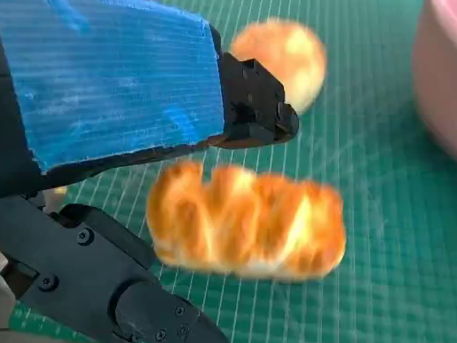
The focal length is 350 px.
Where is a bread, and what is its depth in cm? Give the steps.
Location: (247, 224)
Edge pixels: (147, 207), (345, 236)
Size in the image = √((345 - 147)² + (236 - 207)²) = 200 px
Real size ≈ 10.8 cm
Distance from the camera = focal length · real size / size in the image = 350 · 10.8 / 200 = 18.9 cm
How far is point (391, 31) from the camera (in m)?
0.342
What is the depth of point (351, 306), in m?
0.205
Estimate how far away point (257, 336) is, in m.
0.195
